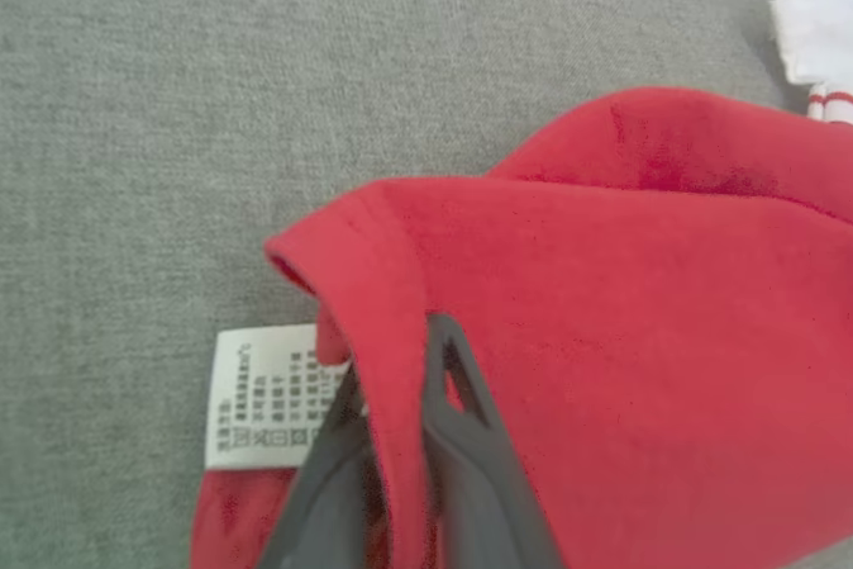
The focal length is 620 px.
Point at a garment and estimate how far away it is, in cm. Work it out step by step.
Position in the image: (786, 340)
Edge pixels: (634, 90), (810, 551)
Span in the image = sqrt((810 - 634)**2 + (551 - 90)**2) = 493 px
Physical span ~ 12.5 cm
Distance from the camera = focal length * physical span / span in the image = 620 * 12.5 / 493 = 15.7 cm
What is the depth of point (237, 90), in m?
0.136
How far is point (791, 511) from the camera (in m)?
0.152
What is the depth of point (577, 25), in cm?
19.1
